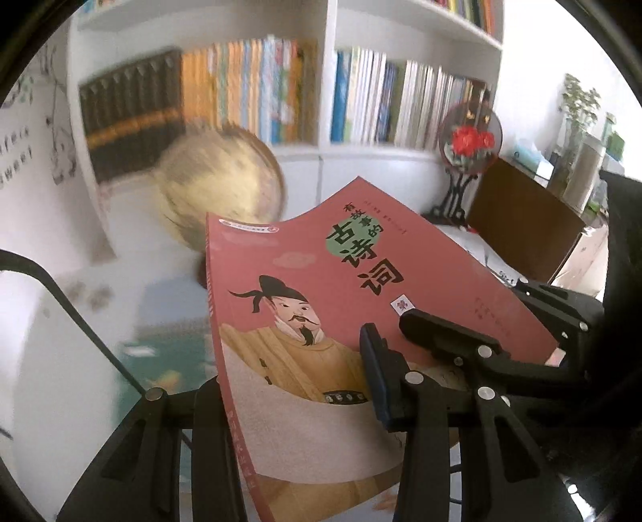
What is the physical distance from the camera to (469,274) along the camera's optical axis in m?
0.13

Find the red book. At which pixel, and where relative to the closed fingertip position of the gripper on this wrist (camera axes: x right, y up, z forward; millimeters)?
(321, 321), offset (2, 5, 3)

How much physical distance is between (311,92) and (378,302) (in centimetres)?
43.4

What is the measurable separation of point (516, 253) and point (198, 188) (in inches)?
29.63

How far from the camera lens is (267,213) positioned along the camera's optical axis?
33.4cm

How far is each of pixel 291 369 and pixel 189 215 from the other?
248 millimetres

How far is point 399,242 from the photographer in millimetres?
169

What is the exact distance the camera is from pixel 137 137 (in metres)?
0.32

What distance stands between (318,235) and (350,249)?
1.28 inches

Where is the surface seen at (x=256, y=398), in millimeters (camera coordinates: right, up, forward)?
(-21, -45, 75)

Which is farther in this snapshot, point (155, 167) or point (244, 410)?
point (155, 167)

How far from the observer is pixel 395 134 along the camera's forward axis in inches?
20.24

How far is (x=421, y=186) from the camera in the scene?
1.900ft

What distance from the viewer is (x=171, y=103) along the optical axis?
30.7 centimetres

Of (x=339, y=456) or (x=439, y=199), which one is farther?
(x=439, y=199)

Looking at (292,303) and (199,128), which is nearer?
(292,303)

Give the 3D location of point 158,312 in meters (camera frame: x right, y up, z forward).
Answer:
(-0.283, -0.079, 0.366)

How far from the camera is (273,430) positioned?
0.219ft
